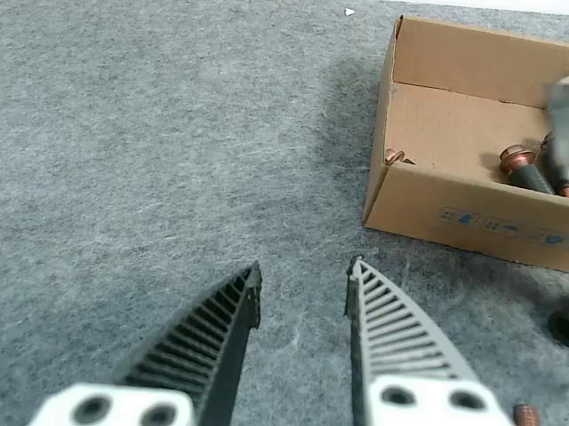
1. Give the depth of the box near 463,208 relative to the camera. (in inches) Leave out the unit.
7.8
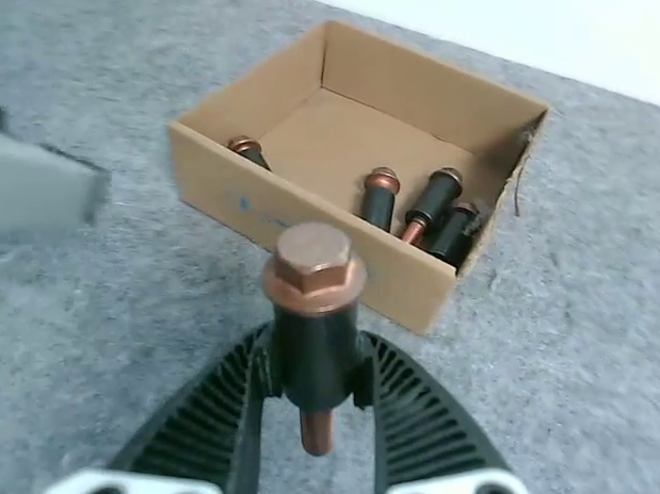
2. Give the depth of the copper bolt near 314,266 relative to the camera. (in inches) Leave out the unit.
3.5
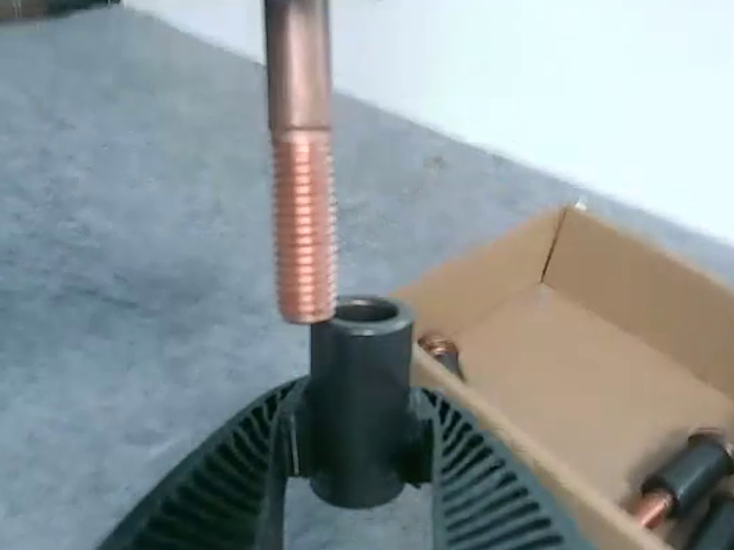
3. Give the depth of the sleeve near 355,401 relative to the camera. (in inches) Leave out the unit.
4.3
